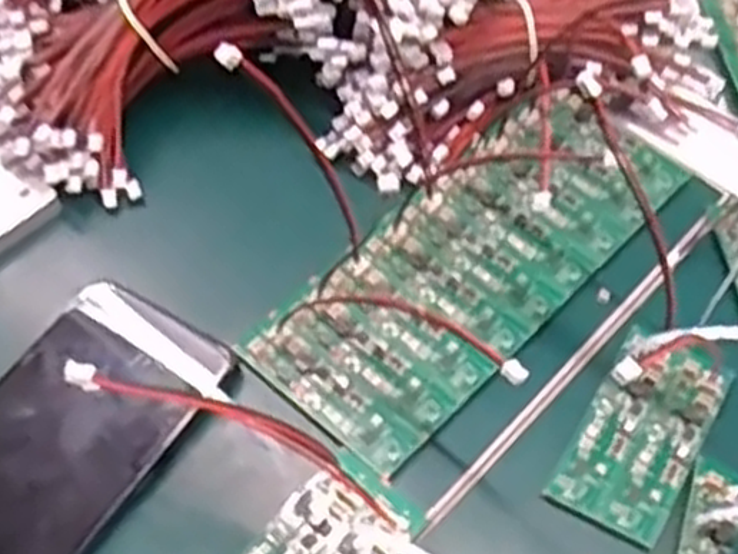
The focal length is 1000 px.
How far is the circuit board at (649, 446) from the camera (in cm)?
37.9
